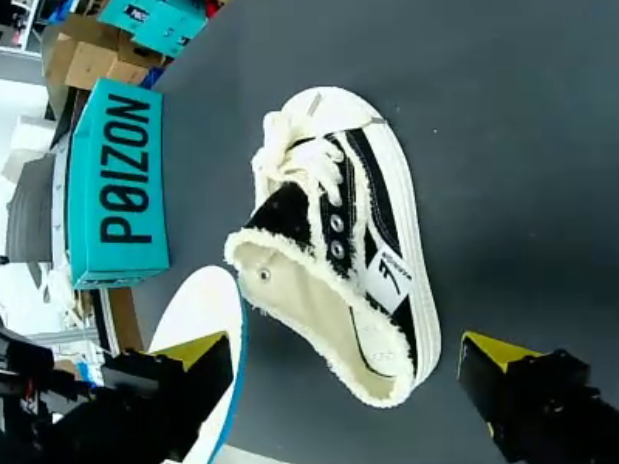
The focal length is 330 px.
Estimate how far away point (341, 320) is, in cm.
23.3
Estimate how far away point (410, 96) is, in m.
0.257
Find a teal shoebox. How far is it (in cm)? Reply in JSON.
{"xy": [161, 19], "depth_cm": 123.7}
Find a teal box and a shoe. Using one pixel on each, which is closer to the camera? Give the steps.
Teal box: at (118, 235), depth ≈ 41.3 cm
Shoe: at (327, 252), depth ≈ 17.8 cm
Comparison: 17.8 < 41.3
Answer: shoe
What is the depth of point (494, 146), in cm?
21.7
